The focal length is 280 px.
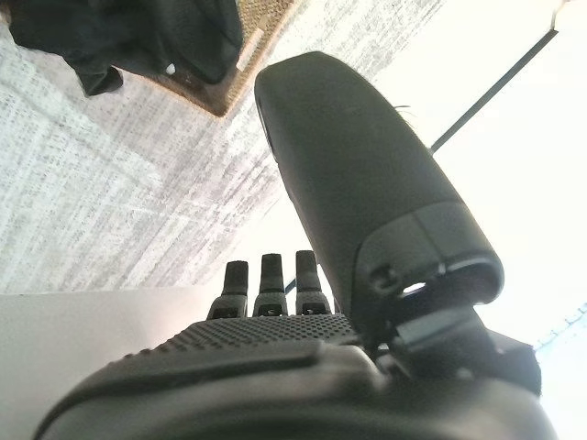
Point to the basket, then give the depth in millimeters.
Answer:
[249, 61], 615 millimeters

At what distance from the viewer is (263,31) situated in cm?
59.4
